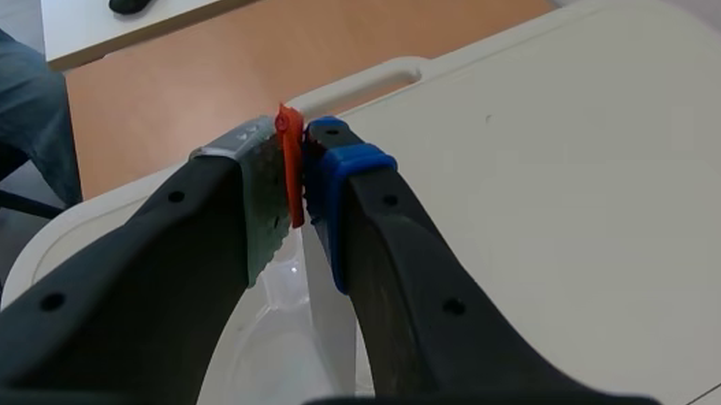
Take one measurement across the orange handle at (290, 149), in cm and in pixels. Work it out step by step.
True size: about 2.5 cm
Endpoints: (290, 107), (290, 215)
Size in the image = 215 - 107 = 108 px
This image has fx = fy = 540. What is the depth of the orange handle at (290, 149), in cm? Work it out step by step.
Depth = focal length * true size / size in the image = 540 * 2.5 / 108 = 12.5 cm
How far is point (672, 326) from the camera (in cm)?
28.1
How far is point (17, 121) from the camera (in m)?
1.092
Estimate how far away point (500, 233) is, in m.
0.326
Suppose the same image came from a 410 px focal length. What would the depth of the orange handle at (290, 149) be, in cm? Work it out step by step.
Depth = focal length * true size / size in the image = 410 * 2.5 / 108 = 9.5 cm
